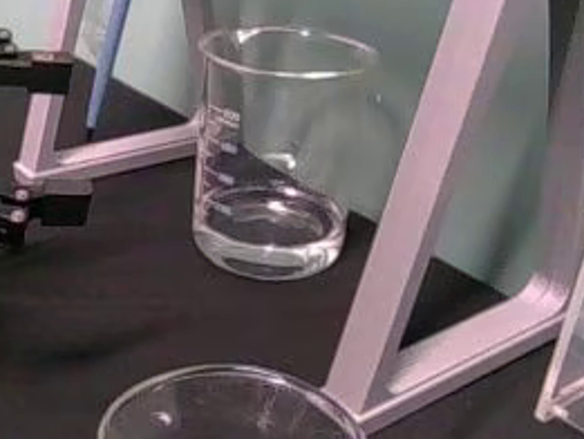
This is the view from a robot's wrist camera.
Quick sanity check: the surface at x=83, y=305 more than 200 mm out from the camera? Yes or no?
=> Yes
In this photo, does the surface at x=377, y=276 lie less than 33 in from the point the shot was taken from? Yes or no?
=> Yes
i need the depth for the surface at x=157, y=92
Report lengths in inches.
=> 28.5 in
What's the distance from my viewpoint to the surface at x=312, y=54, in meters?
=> 0.504 m
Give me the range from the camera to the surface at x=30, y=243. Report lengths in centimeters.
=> 49.1 cm
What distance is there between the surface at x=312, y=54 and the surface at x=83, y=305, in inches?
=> 7.5 in
